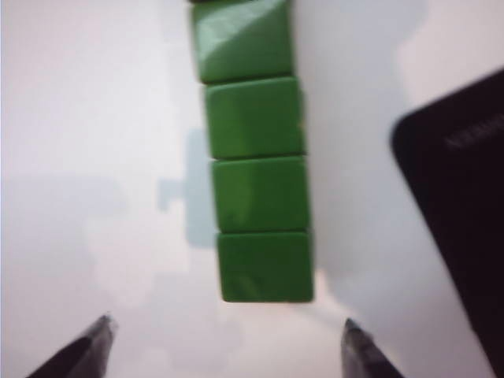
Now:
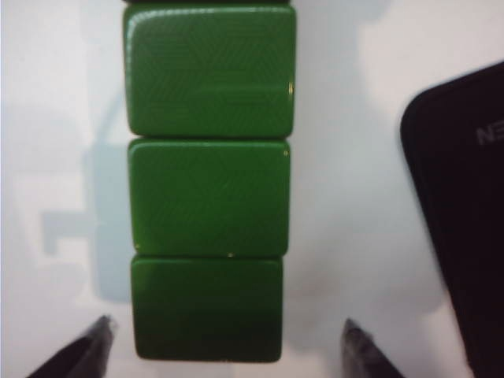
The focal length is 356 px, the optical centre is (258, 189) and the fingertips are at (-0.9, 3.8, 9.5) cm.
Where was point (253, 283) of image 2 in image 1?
[290, 247]
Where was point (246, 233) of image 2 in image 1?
[282, 214]
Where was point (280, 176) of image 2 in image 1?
[299, 178]
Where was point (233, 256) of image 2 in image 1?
[276, 230]
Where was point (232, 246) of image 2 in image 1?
[274, 223]
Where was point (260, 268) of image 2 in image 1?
[293, 237]
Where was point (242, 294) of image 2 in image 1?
[283, 255]
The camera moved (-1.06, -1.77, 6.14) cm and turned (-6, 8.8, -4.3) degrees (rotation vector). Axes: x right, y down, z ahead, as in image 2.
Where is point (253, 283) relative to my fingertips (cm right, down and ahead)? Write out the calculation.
In image 1: (290, 247)
Lens distortion: small
Corrected for the turn = (290, 247) rotated by (6, -8.8, 4.3) degrees = (232, 209)
Disparity in y = 209 − 283 = -74 px
Pixels from centre = 209 − 189 = 20 px
Depth = (focal length × move down − pixels from centre × move ahead) ÷ disparity = (356 × (-1.77) − 20 × 6.14) ÷ (-74) = (-630.12 − 122.8) ÷ (-74) = -752.92 ÷ (-74) = 10.2 cm
Right of the camera = (x − centre x) × depth ÷ focal length = (253 − 258) × 10.2 ÷ 356 = -0.1 cm
Down from the camera = (y − centre y) × depth ÷ focal length = (283 − 189) × 10.2 ÷ 356 = 2.7 cm
From the fingertips = (right, down, depth) − fingertips = (-0.1, 2.7, 10.2) − (-0.9, 3.8, 9.5) = (0.8, -1.1, 0.7) cm
Would the fingertips close on that exact spot? maybe
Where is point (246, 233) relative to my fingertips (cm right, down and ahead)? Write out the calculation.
In image 1: (282, 214)
Lens distortion: small
Corrected for the turn = (282, 214) rotated by (6, -8.8, 4.3) degrees = (227, 176)
Disparity in y = 176 − 233 = -57 px
Pixels from centre = 176 − 189 = -13 px
Depth = (focal length × move down − pixels from centre × move ahead) ÷ disparity = (356 × (-1.77) − (-13) × 6.14) ÷ (-57) = (-630.12 − (-79.82)) ÷ (-57) = -550.3 ÷ (-57) = 9.7 cm
Right of the camera = (x − centre x) × depth ÷ focal length = (246 − 258) × 9.7 ÷ 356 = -0.3 cm
Down from the camera = (y − centre y) × depth ÷ focal length = (233 − 189) × 9.7 ÷ 356 = 1.2 cm
From the fingertips = (right, down, depth) − fingertips = (-0.3, 1.2, 9.7) − (-0.9, 3.8, 9.5) = (0.6, -2.6, 0.2) cm
Would the fingertips close on that exact spot? no
